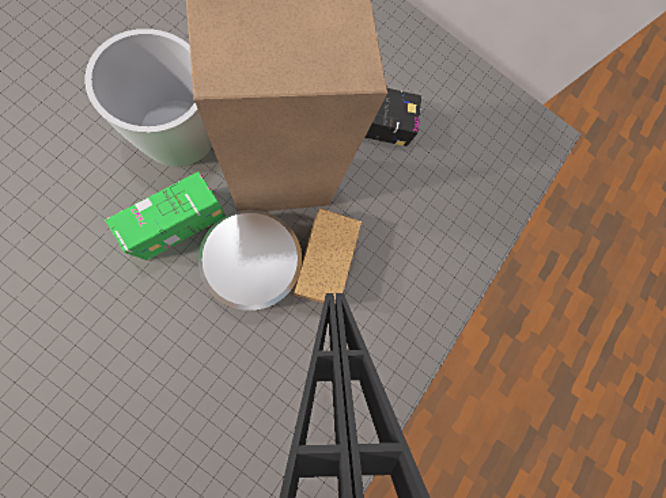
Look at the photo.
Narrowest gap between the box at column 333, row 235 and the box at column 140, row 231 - 8.1 centimetres
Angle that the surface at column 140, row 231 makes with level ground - 0 degrees
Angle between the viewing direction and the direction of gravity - 15 degrees
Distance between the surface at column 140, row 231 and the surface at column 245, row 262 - 8.2 centimetres
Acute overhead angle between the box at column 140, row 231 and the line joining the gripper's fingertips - 32 degrees
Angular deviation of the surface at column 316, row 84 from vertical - 90 degrees
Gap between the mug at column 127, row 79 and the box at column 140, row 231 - 2.5 centimetres
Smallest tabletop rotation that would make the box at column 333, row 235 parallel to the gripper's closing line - 73 degrees
